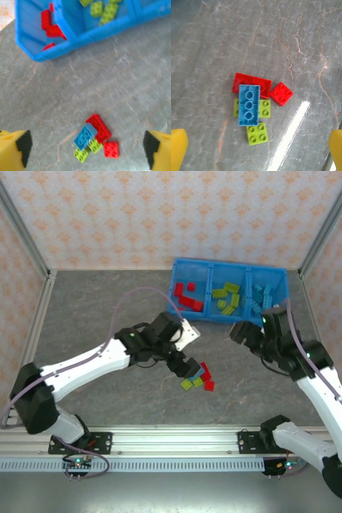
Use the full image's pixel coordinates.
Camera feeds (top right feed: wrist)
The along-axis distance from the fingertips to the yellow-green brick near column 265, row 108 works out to 14.3 cm.
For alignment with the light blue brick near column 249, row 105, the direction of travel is left.
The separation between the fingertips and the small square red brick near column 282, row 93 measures 17.4 cm.
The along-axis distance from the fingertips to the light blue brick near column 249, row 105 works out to 12.4 cm.
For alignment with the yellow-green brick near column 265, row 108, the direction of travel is right.
